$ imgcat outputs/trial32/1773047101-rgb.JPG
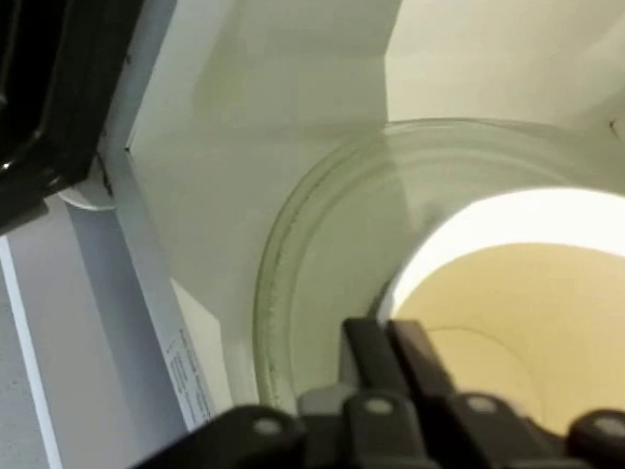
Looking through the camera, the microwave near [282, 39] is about 314 millimeters away.
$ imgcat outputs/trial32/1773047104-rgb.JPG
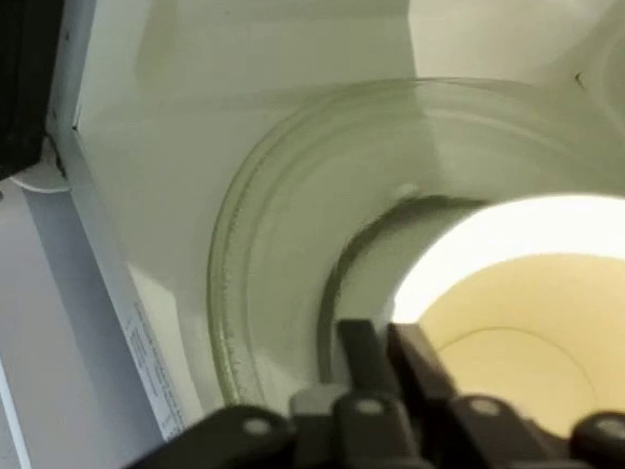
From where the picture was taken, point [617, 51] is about 439 millimeters away.
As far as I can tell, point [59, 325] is 305 millimeters from the camera.
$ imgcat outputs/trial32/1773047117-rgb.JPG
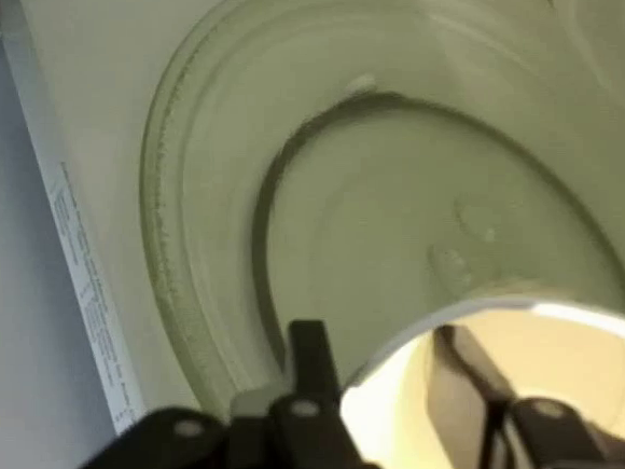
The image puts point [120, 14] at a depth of 286 millimeters.
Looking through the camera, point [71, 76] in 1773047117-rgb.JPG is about 267 millimeters away.
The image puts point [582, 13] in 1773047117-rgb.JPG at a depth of 432 millimeters.
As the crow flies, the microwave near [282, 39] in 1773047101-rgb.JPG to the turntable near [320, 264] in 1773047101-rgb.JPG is 89 millimeters.
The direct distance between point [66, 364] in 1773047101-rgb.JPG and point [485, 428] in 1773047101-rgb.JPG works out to 215 millimeters.
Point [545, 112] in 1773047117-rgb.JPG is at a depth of 375 millimeters.
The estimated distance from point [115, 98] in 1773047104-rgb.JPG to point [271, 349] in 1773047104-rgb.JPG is 115 millimeters.
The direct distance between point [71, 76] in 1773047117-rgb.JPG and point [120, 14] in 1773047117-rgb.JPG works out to 34 millimeters.
